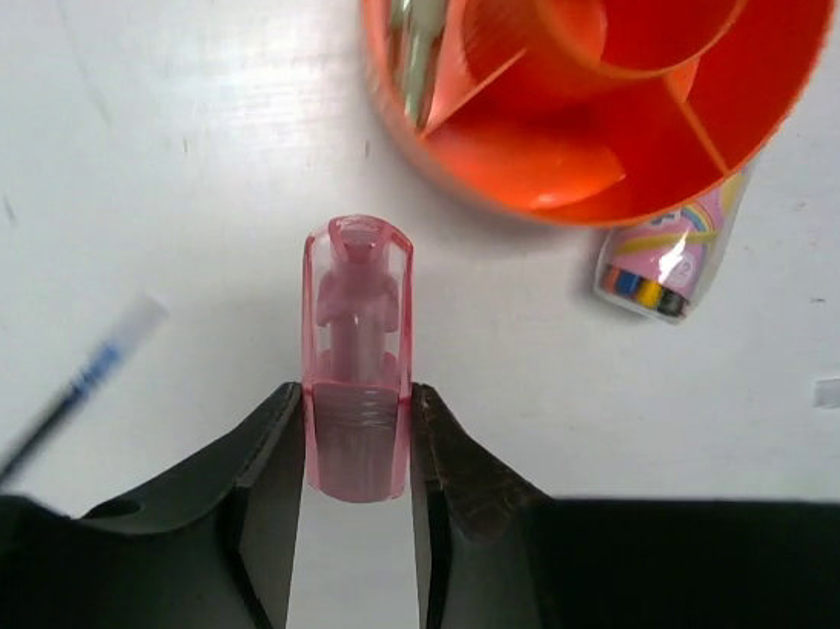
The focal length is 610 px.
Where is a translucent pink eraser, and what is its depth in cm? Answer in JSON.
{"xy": [355, 339], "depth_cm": 13.8}
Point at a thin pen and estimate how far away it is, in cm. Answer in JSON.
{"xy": [415, 34], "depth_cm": 22.4}
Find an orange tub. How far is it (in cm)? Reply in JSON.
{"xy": [561, 186], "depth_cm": 26.4}
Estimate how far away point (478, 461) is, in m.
0.094
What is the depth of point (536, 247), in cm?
29.2
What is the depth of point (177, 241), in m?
0.281
